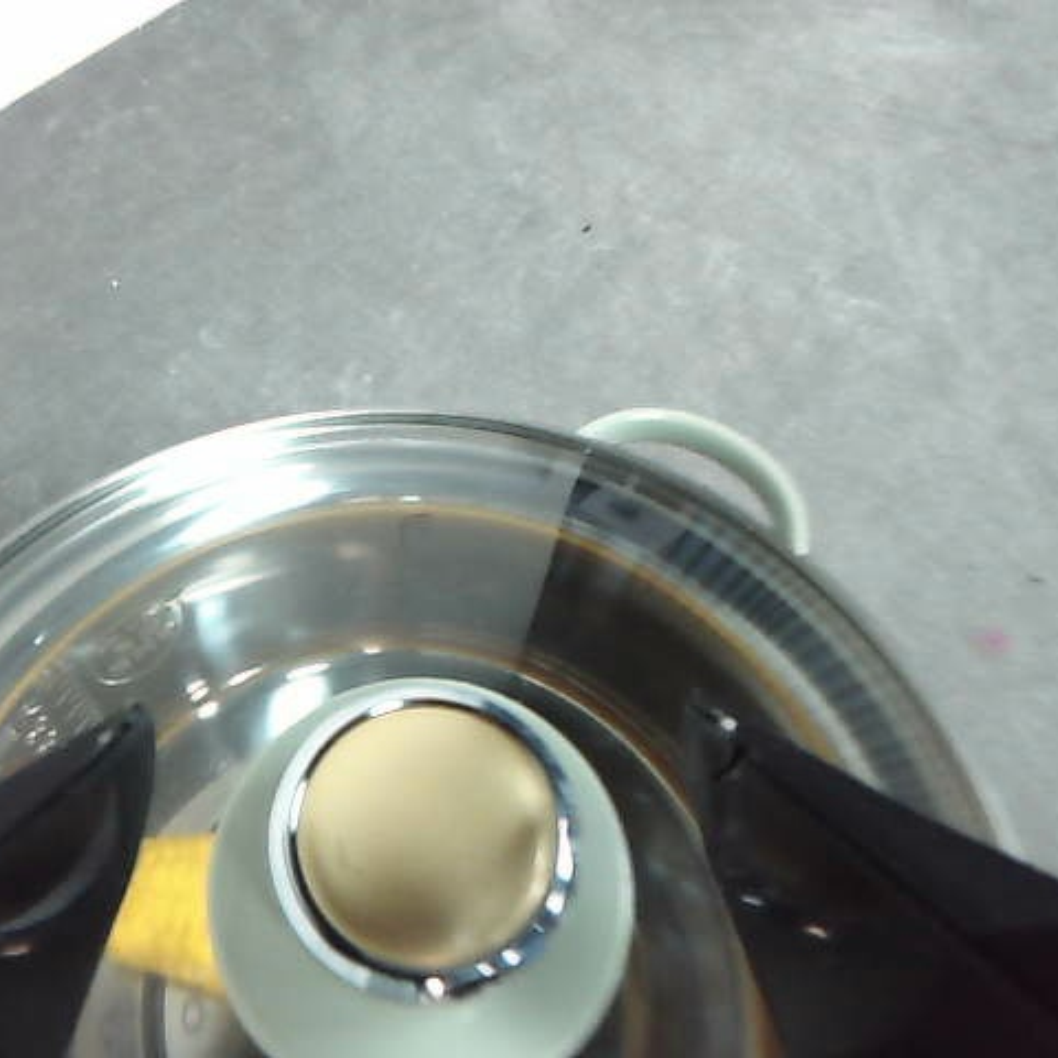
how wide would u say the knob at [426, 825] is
Maybe 39 mm.
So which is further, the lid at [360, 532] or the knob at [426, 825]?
The lid, by depth.
